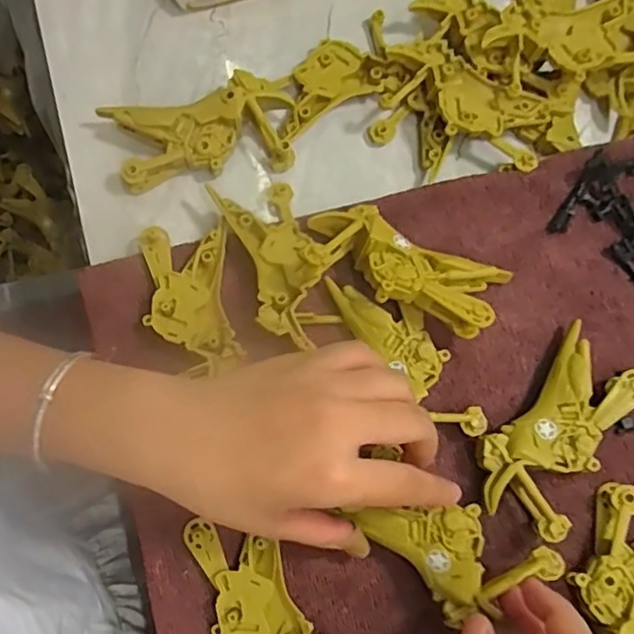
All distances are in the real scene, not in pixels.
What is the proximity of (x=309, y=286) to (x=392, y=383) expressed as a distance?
3.32 inches

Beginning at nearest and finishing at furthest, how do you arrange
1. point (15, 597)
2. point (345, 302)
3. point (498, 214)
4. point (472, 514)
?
point (15, 597) < point (472, 514) < point (345, 302) < point (498, 214)

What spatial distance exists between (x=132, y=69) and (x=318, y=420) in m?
0.252

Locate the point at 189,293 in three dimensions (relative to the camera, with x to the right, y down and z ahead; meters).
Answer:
(-0.068, -0.012, 0.326)

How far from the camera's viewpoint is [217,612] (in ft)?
0.936

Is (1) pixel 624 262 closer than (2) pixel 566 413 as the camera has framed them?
No

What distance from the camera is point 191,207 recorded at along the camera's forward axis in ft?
1.167

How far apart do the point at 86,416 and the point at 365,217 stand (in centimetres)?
17.2

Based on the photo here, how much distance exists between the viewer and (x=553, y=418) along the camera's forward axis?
0.318m

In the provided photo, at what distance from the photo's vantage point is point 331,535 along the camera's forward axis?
0.283 metres

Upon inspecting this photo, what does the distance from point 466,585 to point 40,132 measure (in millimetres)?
656

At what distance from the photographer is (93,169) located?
0.355 meters

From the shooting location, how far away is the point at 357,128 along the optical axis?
0.379m

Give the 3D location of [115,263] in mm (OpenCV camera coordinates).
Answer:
(-111, -29, 335)

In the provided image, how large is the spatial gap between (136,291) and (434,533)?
0.196m

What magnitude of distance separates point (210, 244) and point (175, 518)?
14.5 cm

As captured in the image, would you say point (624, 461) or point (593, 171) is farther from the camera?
point (593, 171)

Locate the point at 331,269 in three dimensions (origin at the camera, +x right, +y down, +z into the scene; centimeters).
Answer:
(0.7, -2.4, 34.0)

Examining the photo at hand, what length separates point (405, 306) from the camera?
1.096 feet

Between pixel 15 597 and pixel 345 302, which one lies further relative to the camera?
pixel 345 302

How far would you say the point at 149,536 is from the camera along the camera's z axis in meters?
0.297

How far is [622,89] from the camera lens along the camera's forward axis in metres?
0.386

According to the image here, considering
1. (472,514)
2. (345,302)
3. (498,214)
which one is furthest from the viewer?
(498,214)
